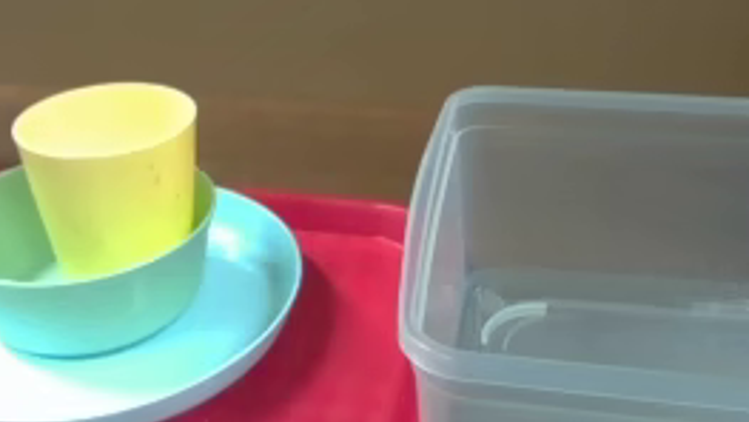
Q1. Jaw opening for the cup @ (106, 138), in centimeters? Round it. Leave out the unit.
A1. 7

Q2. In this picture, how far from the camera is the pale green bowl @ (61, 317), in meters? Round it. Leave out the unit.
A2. 0.36

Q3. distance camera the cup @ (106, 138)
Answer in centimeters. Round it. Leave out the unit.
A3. 39

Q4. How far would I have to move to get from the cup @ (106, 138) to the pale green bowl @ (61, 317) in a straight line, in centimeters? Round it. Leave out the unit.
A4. 8

